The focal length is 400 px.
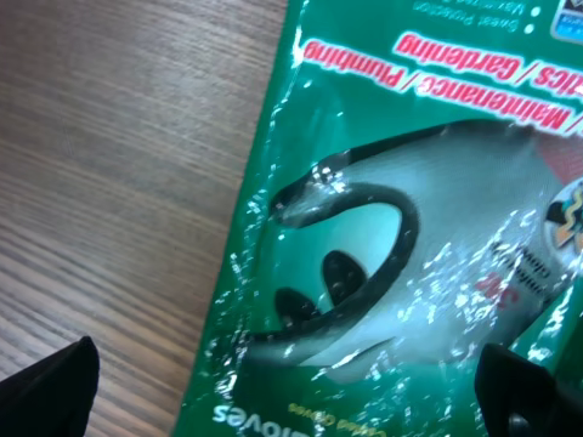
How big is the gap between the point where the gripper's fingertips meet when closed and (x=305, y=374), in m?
0.047

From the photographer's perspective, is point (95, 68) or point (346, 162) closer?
point (346, 162)

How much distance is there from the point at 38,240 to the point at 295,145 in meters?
0.119

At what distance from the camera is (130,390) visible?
16.7 centimetres

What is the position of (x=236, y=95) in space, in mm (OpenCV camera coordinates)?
(-20, -45, 144)

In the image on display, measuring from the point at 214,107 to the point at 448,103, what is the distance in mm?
81

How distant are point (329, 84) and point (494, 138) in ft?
0.173

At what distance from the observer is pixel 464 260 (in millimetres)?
125

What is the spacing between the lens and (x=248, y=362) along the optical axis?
13.9 centimetres

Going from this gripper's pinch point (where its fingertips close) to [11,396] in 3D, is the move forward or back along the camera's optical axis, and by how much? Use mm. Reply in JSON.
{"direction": "back", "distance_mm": 29}

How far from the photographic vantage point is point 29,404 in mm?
70

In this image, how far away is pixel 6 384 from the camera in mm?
69

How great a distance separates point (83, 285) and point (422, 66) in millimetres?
154

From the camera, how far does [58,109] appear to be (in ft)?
0.508

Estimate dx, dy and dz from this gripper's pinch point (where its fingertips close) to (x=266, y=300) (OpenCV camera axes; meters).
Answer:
(-0.007, -0.006, 0.041)

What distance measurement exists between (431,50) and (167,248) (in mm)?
117

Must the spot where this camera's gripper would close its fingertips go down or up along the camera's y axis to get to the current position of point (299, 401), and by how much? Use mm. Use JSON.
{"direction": "down", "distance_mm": 30}

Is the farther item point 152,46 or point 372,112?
point 152,46

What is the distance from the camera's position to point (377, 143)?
0.405 feet

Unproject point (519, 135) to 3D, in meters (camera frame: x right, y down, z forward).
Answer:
(0.068, -0.025, 0.118)

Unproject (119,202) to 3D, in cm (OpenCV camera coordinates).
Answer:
(-6.9, -0.7, 15.6)

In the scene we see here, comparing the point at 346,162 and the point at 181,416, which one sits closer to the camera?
the point at 346,162

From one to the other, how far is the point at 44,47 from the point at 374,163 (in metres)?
0.136

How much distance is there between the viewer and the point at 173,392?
16.4 centimetres

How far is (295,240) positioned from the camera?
131 mm
